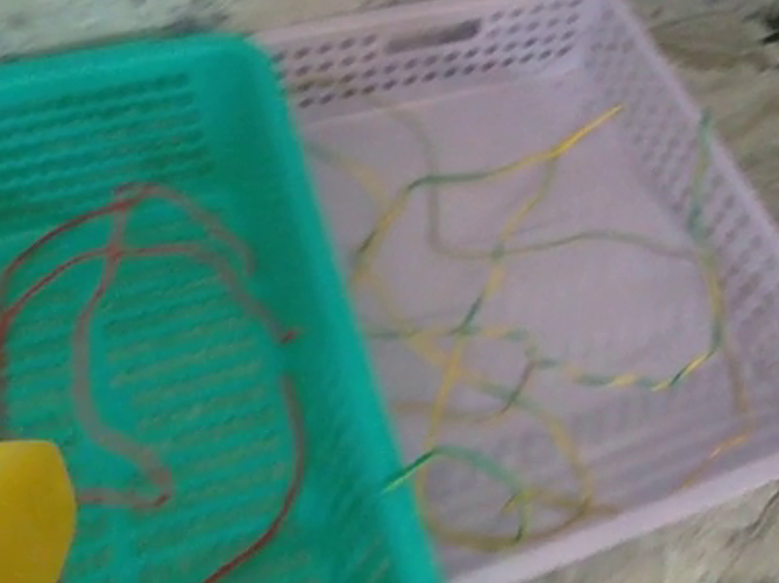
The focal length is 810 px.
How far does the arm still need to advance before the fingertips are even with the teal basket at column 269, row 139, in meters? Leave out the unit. 0.331
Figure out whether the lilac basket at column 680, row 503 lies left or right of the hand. right
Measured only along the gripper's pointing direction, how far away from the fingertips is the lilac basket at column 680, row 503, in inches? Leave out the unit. 7.6
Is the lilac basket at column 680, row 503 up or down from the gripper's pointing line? down
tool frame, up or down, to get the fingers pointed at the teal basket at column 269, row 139 down
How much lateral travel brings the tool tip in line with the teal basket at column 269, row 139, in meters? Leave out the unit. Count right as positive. -0.108
